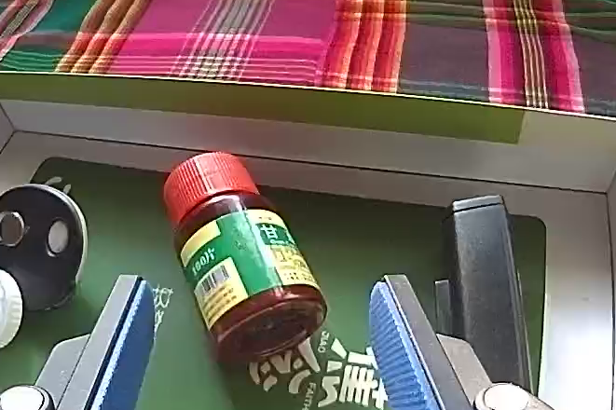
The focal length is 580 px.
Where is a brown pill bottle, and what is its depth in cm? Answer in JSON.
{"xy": [258, 295], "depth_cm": 13.4}
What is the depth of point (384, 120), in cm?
17.0
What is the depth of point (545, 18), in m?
0.232
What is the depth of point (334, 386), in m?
0.145
